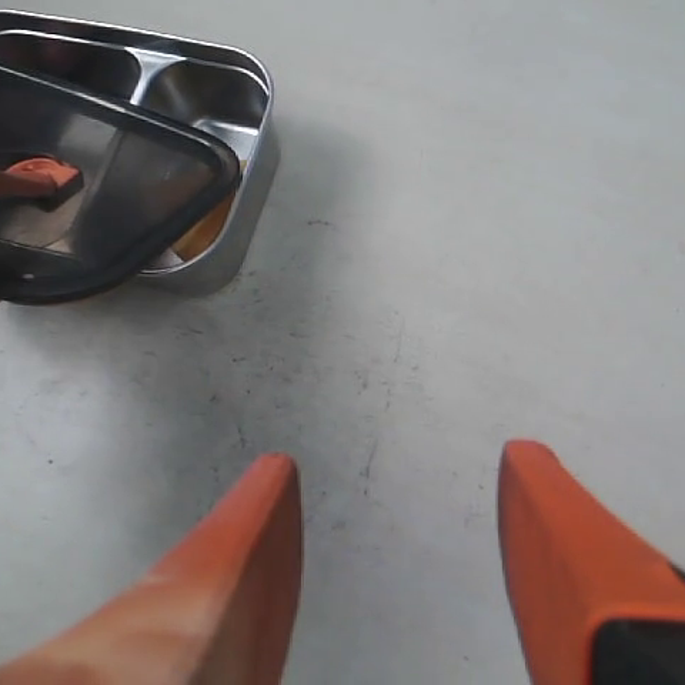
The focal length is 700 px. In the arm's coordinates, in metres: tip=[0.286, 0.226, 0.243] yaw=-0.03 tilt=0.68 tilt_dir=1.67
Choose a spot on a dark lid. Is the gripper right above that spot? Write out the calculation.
Dark lid: at (92, 164)
Going straight down, the gripper lands at: (439, 534)
Error right in the picture ~ -0.179 m
Error up in the picture ~ 0.184 m
Picture right, in the arm's axes = (cos(yaw), sin(yaw)) = (cos(-0.03), sin(-0.03)) = (1.000, -0.030)
Picture up, in the arm's axes = (-sin(yaw), cos(yaw)) = (0.030, 1.000)
Move = error right * picture right + error up * picture up = -0.179 * (1.000, -0.030) + 0.184 * (0.030, 1.000) = (-0.173, 0.189) m
New position = tip + move = (0.286, 0.226) + (-0.173, 0.189) = (0.113, 0.415) m
Distance to move = sqrt((-0.173)**2 + 0.189**2) = 0.256 m
Lined up (within 0.02 m)? 0.256 >= 0.02, so no
